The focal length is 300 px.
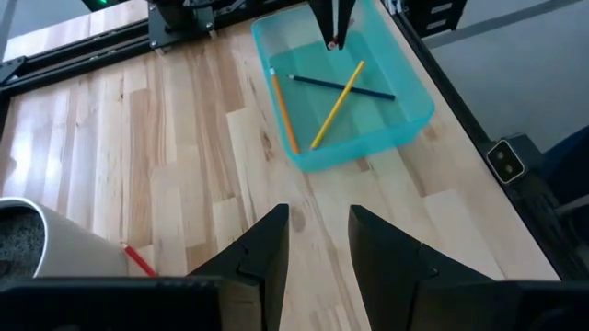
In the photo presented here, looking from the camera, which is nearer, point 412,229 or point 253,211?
point 412,229

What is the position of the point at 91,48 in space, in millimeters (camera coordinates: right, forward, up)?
(-409, 588, 239)

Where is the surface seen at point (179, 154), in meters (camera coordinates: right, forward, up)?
(-0.179, 0.457, 0.020)

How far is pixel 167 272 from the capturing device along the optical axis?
1.245 ft

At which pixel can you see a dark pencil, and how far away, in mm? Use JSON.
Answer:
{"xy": [341, 87], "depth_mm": 459}

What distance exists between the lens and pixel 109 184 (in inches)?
17.84

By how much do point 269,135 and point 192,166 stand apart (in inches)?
4.84

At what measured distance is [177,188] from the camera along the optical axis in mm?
432

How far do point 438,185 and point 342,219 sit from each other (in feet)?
0.42

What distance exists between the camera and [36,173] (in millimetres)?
486

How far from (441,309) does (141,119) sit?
54.4 cm

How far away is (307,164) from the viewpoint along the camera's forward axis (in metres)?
0.39

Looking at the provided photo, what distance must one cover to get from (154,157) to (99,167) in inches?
3.68

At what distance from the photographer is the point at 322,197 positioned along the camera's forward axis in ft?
1.28

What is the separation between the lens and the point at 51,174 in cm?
48.1

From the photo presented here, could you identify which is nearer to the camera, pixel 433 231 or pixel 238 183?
pixel 433 231

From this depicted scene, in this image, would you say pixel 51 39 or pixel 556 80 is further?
pixel 556 80

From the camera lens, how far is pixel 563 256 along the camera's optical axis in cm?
31.7
